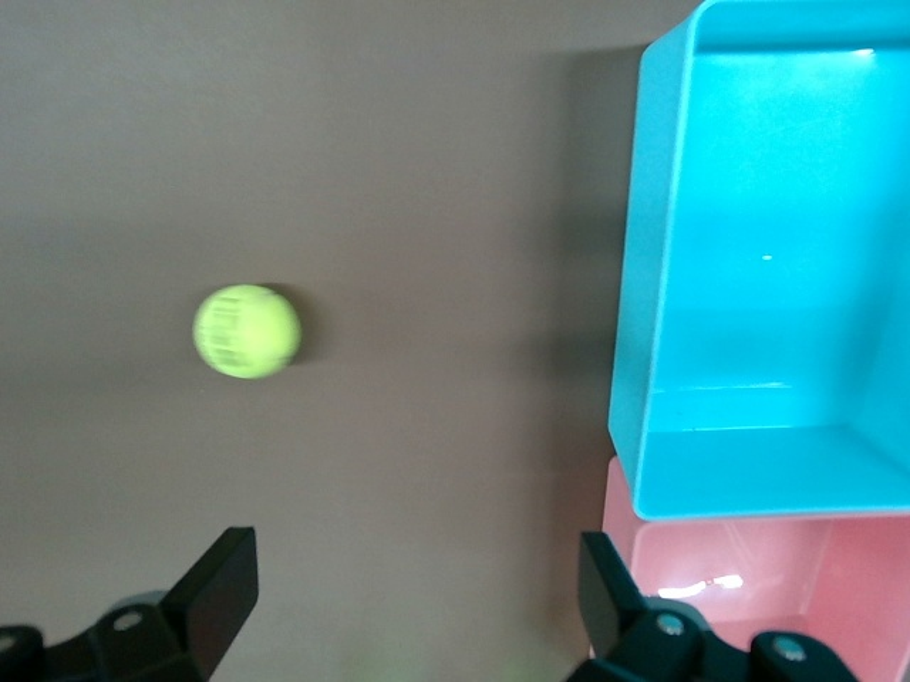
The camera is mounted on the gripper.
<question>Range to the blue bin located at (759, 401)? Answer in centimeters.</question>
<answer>46.8 centimeters.</answer>
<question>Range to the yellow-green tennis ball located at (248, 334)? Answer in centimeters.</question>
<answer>38.1 centimeters.</answer>
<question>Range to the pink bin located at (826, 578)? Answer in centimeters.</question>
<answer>53.0 centimeters.</answer>
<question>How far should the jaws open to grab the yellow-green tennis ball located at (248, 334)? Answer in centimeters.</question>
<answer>7.3 centimeters.</answer>
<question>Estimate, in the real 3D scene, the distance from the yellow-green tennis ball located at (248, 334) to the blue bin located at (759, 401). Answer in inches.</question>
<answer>16.4 inches.</answer>
